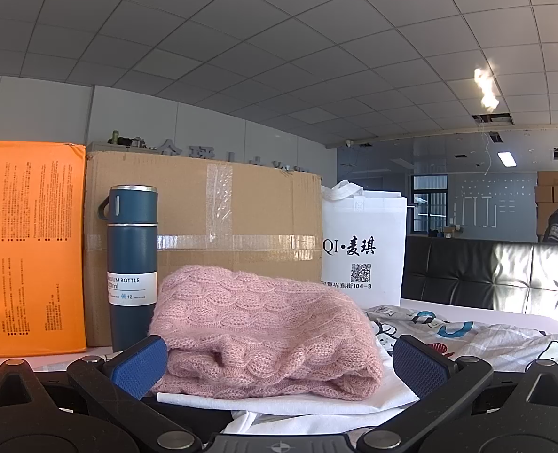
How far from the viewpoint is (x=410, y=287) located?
1.791m

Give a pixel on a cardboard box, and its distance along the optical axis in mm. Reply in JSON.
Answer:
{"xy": [215, 233], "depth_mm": 548}

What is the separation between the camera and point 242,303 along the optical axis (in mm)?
315

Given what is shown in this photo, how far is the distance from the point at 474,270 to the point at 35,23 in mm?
3723

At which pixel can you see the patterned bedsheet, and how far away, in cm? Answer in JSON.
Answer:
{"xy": [525, 350], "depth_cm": 31.6}

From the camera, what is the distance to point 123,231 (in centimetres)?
39.8

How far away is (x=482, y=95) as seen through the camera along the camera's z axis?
3540mm

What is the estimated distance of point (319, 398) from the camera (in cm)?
26.0

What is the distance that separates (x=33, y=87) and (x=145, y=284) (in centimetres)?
420.0

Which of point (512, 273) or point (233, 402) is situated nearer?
point (233, 402)

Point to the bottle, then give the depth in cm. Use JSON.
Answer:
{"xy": [132, 270], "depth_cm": 40.0}

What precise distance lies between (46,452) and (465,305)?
179.5cm

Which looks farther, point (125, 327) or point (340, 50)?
point (340, 50)

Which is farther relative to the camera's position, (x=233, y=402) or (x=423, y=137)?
(x=423, y=137)

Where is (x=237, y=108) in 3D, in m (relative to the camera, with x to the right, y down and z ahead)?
(-0.589, -1.680, 4.790)

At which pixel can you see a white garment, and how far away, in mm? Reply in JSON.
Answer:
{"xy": [290, 404], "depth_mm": 251}

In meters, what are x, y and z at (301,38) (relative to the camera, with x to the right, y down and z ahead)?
(0.203, -1.743, 2.920)

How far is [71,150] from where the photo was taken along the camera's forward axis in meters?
0.417

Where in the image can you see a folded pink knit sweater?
(264,331)

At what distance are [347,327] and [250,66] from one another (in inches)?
146.61

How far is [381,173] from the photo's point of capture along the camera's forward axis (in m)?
6.342

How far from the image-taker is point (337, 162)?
6700mm

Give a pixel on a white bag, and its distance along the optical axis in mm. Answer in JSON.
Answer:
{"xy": [363, 252], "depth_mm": 754}
